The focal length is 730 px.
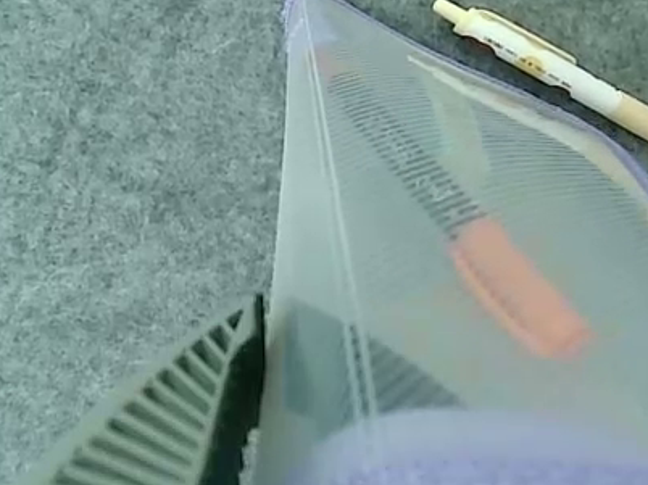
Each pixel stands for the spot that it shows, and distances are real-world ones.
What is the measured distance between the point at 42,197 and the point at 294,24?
0.102 m

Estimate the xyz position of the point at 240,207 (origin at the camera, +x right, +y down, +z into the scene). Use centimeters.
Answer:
(-2.9, -1.2, 25.5)

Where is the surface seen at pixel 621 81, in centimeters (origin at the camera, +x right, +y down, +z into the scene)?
(11.1, -6.0, 26.9)

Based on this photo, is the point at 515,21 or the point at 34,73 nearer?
the point at 34,73

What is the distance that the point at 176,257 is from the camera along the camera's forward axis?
0.835 feet

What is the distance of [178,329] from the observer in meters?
0.259

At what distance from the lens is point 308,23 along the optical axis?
0.221 meters

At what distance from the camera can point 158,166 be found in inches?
9.77

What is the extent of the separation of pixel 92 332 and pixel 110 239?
0.033m

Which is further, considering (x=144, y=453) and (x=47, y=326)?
(x=47, y=326)

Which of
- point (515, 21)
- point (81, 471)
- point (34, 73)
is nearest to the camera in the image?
point (81, 471)

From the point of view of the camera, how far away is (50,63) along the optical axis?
237 millimetres

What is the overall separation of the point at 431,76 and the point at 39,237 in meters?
0.141

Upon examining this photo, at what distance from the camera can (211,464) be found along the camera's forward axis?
0.095 m

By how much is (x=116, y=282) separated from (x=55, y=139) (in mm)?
53

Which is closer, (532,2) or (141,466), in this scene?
(141,466)

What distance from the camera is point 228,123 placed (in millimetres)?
249

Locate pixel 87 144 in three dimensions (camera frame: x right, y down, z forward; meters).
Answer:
(-0.079, -0.033, 0.243)

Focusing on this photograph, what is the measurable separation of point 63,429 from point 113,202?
8.2cm

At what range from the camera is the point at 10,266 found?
0.810 feet

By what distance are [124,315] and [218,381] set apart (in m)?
0.157

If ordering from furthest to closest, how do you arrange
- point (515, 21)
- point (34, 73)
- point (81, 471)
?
point (515, 21) → point (34, 73) → point (81, 471)

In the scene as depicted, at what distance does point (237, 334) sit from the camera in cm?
12.3
